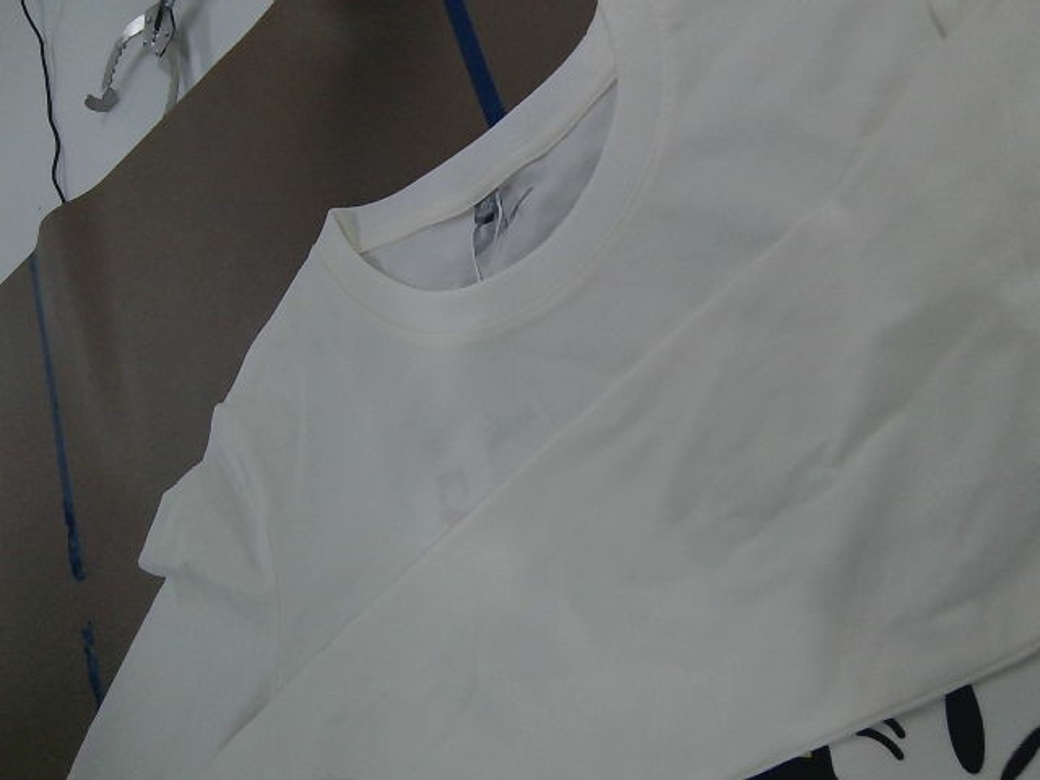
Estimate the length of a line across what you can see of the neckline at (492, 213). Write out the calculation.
Actual size ≈ 17.3 cm
Opposite edges: (369, 309), (661, 83)
Size in pixels = √((661 − 369)² + (309 − 83)²) = 369 px
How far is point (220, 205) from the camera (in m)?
0.452
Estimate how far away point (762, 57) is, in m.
0.284
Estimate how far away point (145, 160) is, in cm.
49.9
